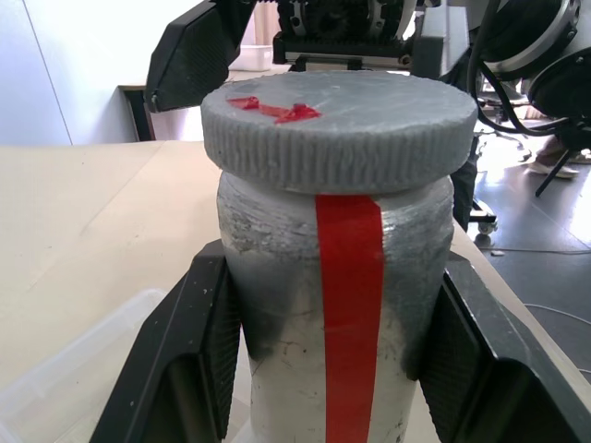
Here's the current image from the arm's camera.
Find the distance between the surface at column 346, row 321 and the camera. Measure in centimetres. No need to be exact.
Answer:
6 cm
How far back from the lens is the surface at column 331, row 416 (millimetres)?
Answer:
74 mm
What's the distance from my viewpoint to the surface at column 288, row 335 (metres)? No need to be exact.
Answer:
0.07 m
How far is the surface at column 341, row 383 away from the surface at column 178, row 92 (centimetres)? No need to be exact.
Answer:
10 cm
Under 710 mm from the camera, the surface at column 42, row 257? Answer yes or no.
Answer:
Yes
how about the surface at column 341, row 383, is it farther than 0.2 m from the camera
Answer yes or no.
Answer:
No
